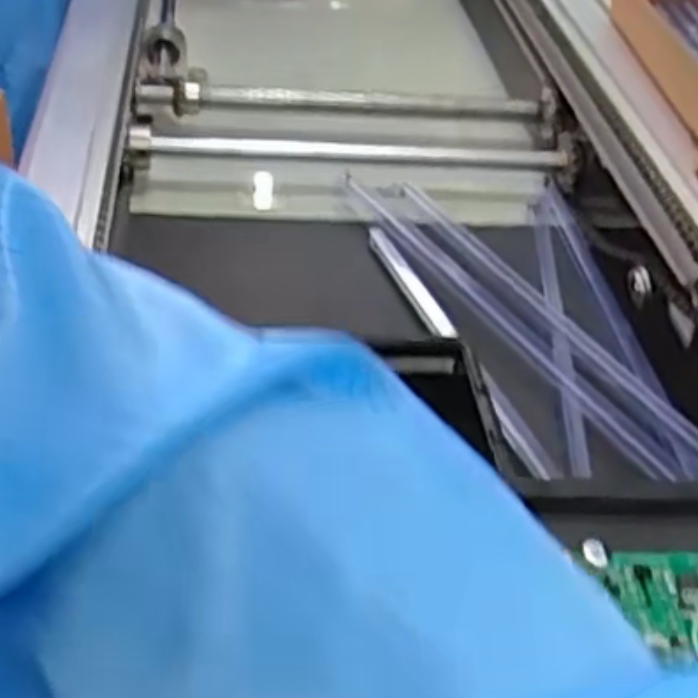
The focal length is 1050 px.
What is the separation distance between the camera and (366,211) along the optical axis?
0.768 m

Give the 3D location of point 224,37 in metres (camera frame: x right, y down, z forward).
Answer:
(-0.121, -0.303, 0.993)

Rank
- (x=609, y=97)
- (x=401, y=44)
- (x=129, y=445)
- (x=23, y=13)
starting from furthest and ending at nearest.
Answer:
(x=23, y=13) > (x=401, y=44) > (x=609, y=97) > (x=129, y=445)

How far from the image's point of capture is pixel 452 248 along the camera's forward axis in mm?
707

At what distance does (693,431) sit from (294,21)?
0.767 meters

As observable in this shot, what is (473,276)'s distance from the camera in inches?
26.85

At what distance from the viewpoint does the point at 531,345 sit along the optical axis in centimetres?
64.5

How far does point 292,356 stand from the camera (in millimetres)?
251

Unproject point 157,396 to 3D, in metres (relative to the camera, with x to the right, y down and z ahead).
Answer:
(-0.042, 0.010, 0.227)

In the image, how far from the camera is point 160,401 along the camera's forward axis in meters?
0.227

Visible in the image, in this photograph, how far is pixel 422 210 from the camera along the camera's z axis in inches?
29.58

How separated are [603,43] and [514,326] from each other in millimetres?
296

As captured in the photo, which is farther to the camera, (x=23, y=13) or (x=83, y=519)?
(x=23, y=13)

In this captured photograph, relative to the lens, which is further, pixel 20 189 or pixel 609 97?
pixel 609 97

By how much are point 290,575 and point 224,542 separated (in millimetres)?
18

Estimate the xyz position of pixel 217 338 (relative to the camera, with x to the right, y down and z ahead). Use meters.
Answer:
(-0.031, -0.003, 0.242)

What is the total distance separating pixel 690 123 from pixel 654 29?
0.157 metres

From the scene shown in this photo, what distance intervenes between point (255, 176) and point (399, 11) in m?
0.486

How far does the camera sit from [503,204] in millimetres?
794

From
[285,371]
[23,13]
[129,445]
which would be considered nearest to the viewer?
[129,445]

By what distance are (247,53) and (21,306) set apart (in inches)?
32.14

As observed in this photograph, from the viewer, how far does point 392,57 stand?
1146 millimetres

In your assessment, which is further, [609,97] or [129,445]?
[609,97]
